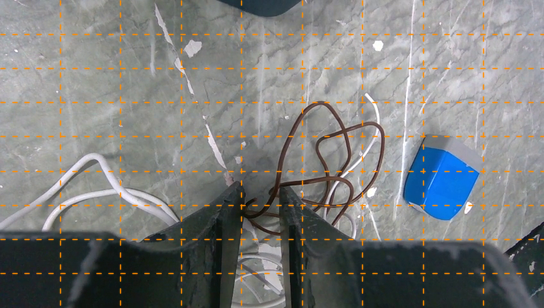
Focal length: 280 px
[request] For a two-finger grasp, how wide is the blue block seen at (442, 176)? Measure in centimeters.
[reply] approximately 4.5 cm
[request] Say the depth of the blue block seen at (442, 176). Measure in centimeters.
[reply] approximately 18.1 cm
